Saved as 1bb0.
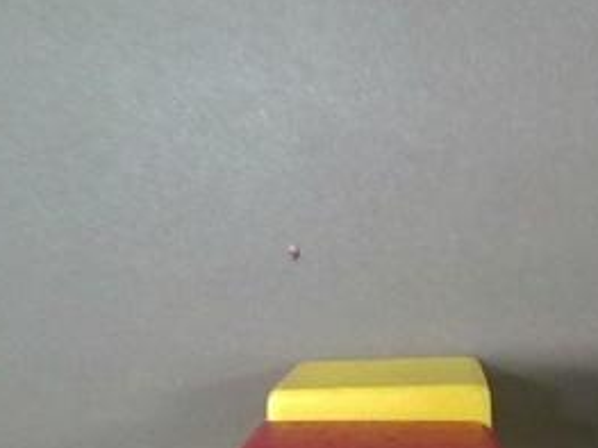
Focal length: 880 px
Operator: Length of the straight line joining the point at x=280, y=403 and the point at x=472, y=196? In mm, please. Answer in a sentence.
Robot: The point at x=472, y=196 lies at a distance from the point at x=280, y=403 of about 76 mm.
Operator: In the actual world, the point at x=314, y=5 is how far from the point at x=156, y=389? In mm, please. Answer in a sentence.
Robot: Going straight from the point at x=314, y=5 to the point at x=156, y=389 covers 107 mm.
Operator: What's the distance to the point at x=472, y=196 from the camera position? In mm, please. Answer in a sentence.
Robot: By my estimate, the point at x=472, y=196 is 224 mm from the camera.
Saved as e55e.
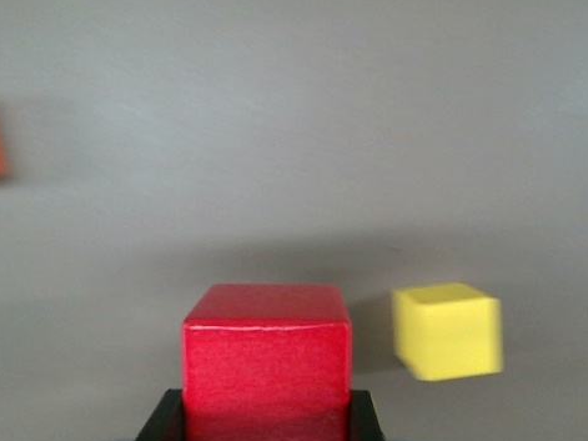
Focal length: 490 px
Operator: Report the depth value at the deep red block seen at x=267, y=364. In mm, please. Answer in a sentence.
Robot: The z-distance from the camera to the deep red block seen at x=267, y=364 is 134 mm.
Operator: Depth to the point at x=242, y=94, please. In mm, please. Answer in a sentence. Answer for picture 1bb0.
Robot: The distance from the camera to the point at x=242, y=94 comes out to 232 mm.
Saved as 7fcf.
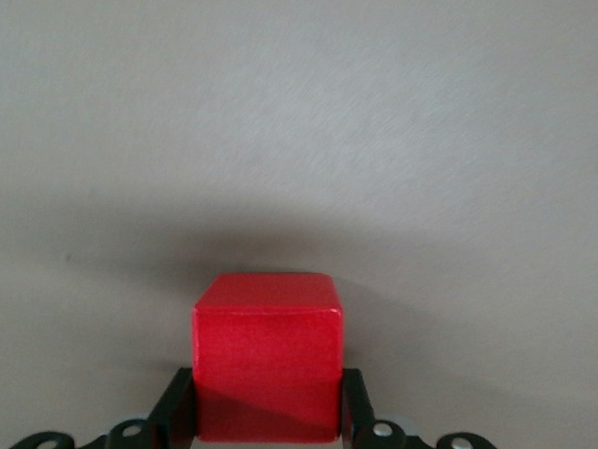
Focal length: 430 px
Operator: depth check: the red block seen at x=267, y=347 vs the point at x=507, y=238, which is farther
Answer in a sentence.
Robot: Of the red block seen at x=267, y=347 and the point at x=507, y=238, the more remote from the camera is the point at x=507, y=238.
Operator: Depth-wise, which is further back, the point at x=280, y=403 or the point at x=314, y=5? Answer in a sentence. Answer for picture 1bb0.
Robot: Measured from the camera, the farther of the point at x=280, y=403 and the point at x=314, y=5 is the point at x=314, y=5.
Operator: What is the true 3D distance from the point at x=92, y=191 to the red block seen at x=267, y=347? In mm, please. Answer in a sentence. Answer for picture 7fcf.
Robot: distance from the point at x=92, y=191 to the red block seen at x=267, y=347 is roughly 96 mm
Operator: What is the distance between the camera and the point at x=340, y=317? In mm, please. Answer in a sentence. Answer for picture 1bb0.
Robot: The point at x=340, y=317 has a depth from the camera of 229 mm.
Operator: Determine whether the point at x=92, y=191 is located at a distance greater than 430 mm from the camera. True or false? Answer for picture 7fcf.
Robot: False
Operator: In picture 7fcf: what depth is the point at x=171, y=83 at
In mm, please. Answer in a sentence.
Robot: The camera sees the point at x=171, y=83 at a depth of 169 mm.
